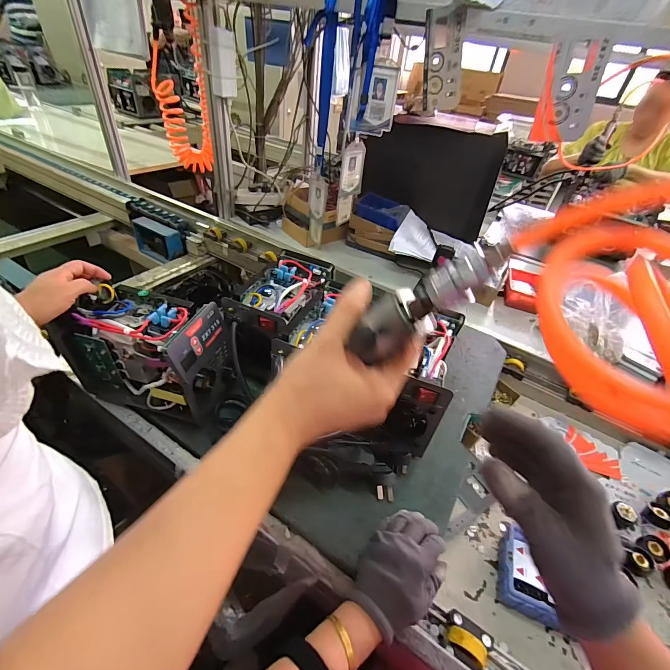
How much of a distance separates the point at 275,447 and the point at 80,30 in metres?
1.506

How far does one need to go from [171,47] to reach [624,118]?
1794 millimetres

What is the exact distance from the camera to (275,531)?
0.442 m

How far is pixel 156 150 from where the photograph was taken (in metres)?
1.698

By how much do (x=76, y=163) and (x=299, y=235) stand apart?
91.7cm

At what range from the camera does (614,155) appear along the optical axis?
1.505 metres

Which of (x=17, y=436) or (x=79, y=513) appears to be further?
(x=79, y=513)

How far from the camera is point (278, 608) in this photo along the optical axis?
478 mm

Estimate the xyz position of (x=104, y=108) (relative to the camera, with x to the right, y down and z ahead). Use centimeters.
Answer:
(-79.0, -77.6, 117.2)

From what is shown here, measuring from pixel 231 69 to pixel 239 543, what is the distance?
1.063m

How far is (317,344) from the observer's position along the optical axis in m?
0.226

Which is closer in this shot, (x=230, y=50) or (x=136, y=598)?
(x=136, y=598)

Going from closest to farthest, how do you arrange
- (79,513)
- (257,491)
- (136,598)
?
(136,598), (257,491), (79,513)

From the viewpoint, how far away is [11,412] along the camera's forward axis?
190 millimetres

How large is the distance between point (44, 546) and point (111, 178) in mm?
1383

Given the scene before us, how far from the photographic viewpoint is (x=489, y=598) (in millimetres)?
489

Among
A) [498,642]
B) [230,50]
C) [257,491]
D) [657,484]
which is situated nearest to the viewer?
[257,491]

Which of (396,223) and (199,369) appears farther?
(396,223)

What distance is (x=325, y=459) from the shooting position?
0.471m

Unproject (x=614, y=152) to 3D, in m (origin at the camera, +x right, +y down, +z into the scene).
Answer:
(1.229, -0.803, 1.503)

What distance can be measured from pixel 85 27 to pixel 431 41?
109.4 cm

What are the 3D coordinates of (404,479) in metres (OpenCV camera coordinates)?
(0.105, 0.219, 0.517)

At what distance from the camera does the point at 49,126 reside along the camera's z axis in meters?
2.069
